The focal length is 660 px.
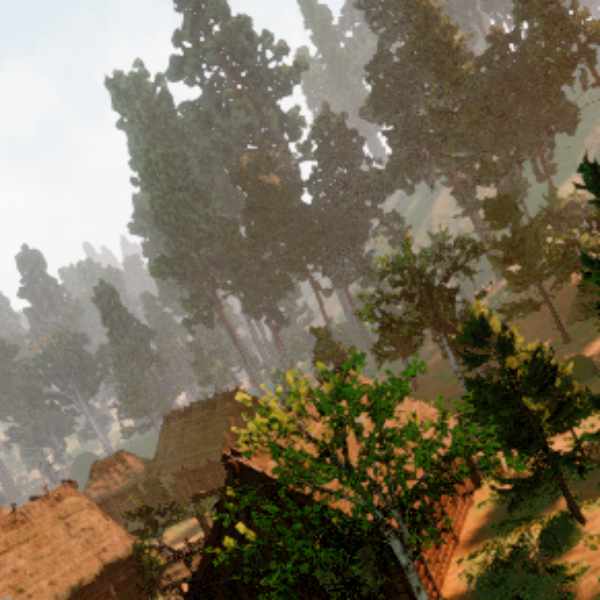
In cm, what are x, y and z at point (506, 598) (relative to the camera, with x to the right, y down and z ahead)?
(691, 996, 2043)

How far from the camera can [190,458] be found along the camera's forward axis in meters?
60.1

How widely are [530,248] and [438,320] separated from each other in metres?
12.4

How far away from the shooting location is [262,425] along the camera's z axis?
16.7 m

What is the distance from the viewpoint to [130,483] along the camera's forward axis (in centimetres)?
6446

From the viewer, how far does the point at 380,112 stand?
76.6 meters

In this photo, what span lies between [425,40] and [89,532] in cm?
5798

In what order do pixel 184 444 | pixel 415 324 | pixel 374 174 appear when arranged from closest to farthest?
pixel 415 324 < pixel 184 444 < pixel 374 174

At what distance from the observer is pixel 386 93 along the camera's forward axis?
7916 cm

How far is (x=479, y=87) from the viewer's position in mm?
68855

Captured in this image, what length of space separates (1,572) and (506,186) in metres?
63.1

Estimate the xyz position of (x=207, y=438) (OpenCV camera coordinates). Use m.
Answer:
(-7.84, 12.45, 59.21)

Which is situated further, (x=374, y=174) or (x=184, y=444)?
(x=374, y=174)

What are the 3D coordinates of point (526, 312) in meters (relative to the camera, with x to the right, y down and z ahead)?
(20.06, 1.14, 55.72)

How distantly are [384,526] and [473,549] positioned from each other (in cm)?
950

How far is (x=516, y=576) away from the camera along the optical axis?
21471 mm

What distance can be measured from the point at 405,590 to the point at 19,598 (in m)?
22.5

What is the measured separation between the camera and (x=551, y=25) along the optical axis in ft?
204

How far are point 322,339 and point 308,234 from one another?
20.9 m

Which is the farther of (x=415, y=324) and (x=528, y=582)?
(x=415, y=324)

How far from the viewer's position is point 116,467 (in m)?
65.7

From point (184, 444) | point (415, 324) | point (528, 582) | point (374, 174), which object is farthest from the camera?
point (374, 174)
